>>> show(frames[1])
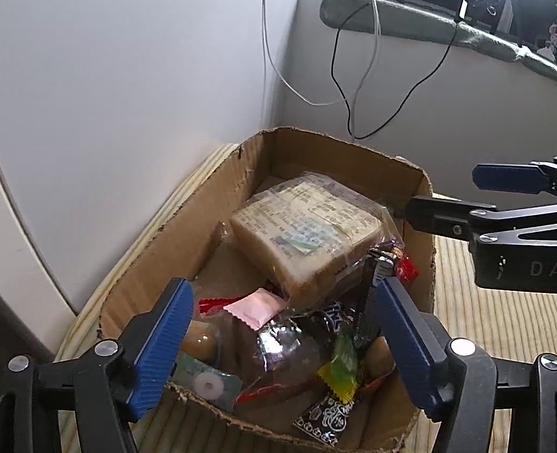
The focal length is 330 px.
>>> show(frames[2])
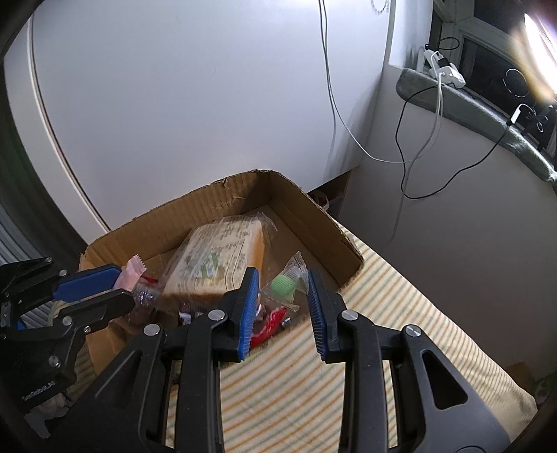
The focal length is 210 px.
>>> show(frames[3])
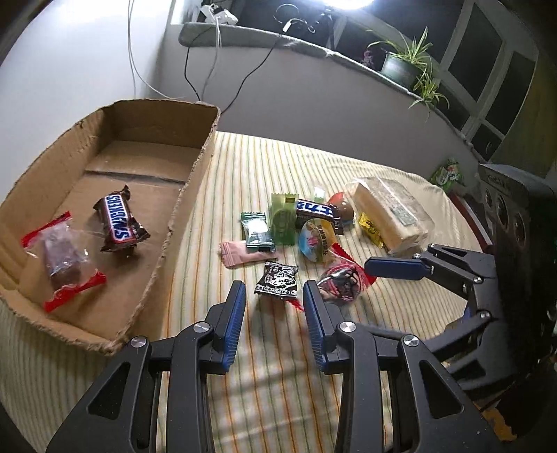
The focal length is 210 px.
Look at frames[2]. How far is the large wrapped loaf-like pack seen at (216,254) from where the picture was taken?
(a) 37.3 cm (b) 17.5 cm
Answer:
(b)
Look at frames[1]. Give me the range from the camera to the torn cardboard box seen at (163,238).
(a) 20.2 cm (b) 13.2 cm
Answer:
(a)
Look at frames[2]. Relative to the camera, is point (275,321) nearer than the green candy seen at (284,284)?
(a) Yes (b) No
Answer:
(b)
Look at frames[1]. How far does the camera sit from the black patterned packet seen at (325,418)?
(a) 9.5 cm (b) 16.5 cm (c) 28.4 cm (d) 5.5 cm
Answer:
(b)
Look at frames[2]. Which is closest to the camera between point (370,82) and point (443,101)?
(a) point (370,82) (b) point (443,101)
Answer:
(b)
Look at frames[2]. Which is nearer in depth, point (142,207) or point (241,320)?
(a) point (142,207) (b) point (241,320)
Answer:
(b)
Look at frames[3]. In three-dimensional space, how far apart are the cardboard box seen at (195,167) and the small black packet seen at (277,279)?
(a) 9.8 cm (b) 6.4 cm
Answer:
(a)
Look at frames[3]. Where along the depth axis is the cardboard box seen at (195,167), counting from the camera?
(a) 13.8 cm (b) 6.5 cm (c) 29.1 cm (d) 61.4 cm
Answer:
(a)
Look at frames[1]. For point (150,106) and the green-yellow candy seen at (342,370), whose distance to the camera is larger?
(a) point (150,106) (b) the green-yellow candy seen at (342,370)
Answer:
(a)
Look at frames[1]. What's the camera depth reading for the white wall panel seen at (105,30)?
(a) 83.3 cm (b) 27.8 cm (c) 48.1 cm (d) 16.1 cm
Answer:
(d)
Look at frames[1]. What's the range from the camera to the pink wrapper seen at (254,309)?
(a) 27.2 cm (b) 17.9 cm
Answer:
(b)
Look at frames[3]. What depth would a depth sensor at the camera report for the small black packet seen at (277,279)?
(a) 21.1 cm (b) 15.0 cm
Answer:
(b)
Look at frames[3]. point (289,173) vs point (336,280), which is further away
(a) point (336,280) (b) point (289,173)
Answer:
(b)
